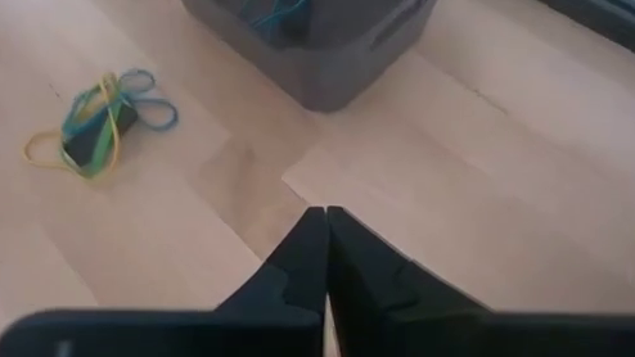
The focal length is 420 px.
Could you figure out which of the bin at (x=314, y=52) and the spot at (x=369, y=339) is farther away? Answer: The bin at (x=314, y=52).
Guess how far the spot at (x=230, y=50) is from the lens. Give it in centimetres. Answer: About 32.6 centimetres.
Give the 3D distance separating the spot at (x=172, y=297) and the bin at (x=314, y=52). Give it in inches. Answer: About 6.8 inches.
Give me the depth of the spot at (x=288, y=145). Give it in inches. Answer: About 11.6 inches.
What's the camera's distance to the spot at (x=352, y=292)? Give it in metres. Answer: About 0.080 metres.
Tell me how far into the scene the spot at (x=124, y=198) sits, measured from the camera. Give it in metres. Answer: About 0.282 metres.
